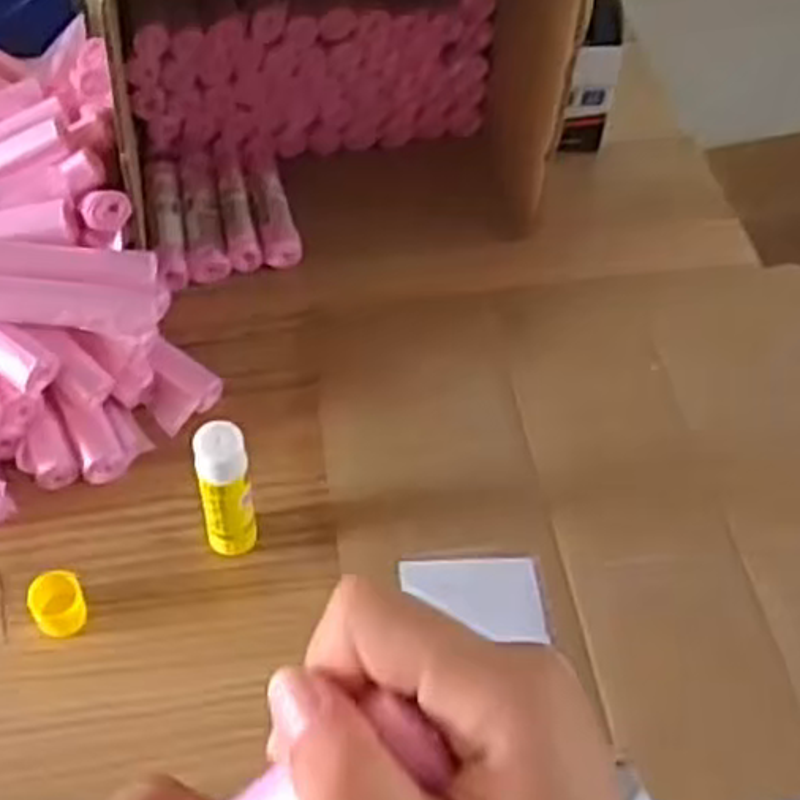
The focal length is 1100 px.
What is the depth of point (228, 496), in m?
0.629
